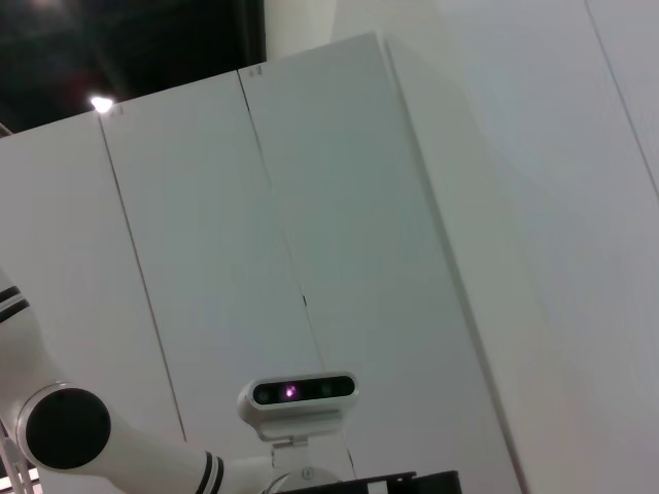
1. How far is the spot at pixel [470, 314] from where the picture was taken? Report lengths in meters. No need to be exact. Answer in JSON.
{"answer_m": 1.4}
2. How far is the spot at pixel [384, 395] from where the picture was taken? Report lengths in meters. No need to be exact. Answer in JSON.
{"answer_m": 1.4}
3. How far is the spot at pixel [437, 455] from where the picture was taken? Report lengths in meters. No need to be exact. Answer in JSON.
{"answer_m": 1.4}
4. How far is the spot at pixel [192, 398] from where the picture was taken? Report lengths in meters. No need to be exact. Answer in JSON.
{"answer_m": 1.4}
